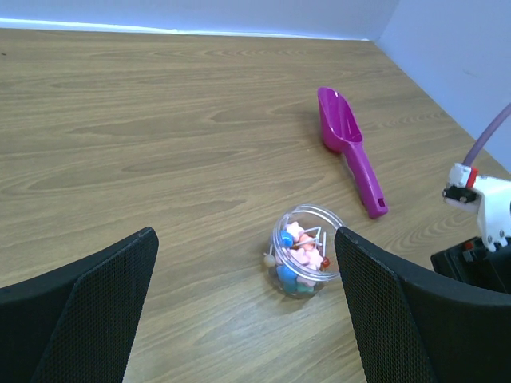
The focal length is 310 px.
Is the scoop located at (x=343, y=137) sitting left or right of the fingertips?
I'd say right.
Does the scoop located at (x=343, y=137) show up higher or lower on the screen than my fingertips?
The scoop located at (x=343, y=137) is higher in the photo.
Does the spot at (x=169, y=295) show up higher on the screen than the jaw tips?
No.
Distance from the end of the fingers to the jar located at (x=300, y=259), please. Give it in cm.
Something like 19.1 centimeters.
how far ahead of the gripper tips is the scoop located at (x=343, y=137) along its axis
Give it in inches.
Estimated 12.0 inches.
